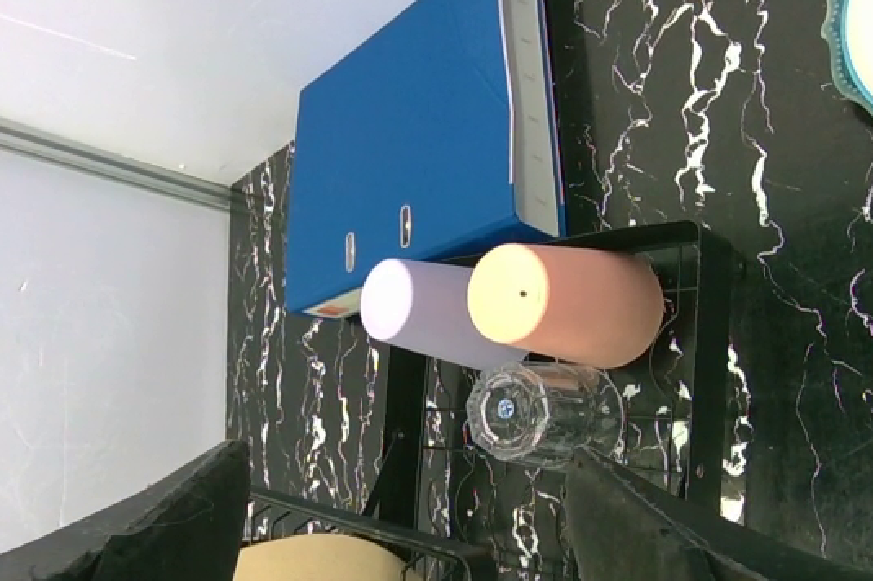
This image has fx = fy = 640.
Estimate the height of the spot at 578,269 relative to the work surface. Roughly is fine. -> It's 12 cm up.
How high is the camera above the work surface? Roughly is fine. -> The camera is at 45 cm.
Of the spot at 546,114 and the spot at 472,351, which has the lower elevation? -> The spot at 546,114 is lower.
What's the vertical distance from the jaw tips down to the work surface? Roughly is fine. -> The drop is 35 cm.
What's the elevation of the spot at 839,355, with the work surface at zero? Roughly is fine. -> It's 0 cm up.
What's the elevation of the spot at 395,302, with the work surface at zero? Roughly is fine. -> Its height is 16 cm.
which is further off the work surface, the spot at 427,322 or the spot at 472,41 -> It's the spot at 427,322.
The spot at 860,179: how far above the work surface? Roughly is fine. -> Its height is 0 cm.
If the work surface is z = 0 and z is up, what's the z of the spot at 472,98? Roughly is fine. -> It's 7 cm up.
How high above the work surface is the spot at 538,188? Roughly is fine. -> Its height is 4 cm.
